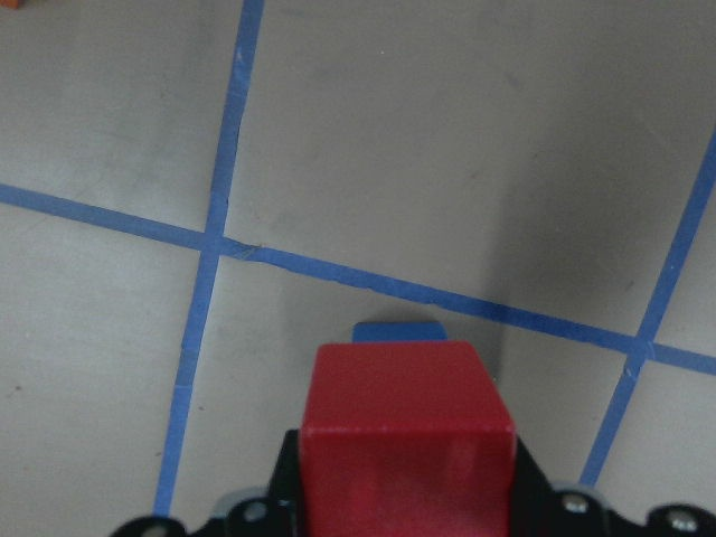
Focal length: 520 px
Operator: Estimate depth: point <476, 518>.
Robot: It's roughly 0.131 m from the lens.
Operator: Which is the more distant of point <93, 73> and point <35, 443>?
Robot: Point <35, 443> is deeper.
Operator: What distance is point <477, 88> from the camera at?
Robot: Close to 0.253 m.
